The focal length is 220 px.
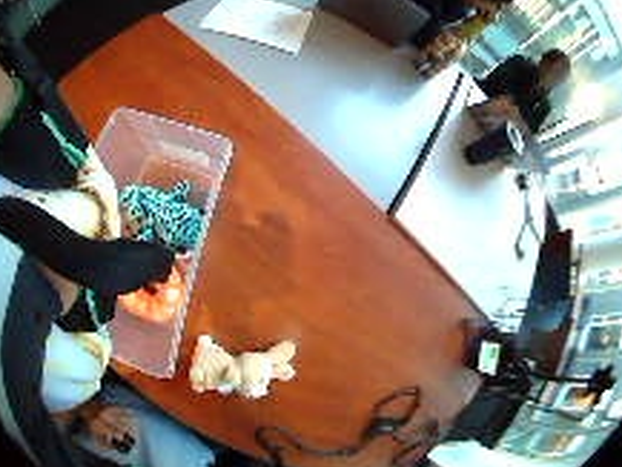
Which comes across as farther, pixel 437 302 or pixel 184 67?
pixel 437 302

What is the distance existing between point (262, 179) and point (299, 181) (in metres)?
0.069

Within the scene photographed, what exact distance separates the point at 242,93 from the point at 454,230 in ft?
1.941

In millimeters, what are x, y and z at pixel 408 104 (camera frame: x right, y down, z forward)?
(278, -347, 499)

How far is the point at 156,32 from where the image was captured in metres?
0.289

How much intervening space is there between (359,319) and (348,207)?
0.734 ft

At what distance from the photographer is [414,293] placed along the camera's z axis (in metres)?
0.465

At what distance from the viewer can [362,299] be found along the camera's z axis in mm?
425

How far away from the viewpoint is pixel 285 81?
0.401m

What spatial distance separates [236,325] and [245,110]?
1.294 ft

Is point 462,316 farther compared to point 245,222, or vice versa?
point 462,316

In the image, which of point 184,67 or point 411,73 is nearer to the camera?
point 184,67

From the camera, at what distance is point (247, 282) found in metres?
0.362

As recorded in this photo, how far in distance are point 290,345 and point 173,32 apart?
2.361 ft

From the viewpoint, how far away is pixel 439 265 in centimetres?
47.9

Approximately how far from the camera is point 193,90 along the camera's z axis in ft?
1.077

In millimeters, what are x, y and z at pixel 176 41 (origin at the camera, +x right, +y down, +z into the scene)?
(-315, -417, 308)

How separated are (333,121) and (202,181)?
303 millimetres

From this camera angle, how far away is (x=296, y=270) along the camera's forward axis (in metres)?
0.387

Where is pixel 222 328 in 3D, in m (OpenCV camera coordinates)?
(-0.147, 0.166, 0.347)

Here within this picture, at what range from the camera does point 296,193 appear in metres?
0.389
